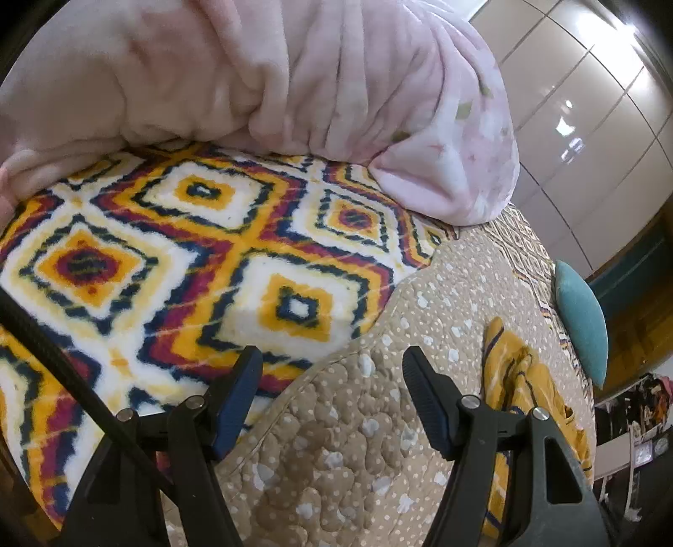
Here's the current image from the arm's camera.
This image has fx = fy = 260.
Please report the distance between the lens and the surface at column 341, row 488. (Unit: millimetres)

106 millimetres

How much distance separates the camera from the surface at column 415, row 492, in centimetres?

12.0 centimetres

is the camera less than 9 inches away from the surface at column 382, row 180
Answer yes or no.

no

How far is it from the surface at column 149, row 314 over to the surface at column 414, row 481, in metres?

0.192 metres

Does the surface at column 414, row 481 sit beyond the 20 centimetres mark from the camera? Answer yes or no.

no

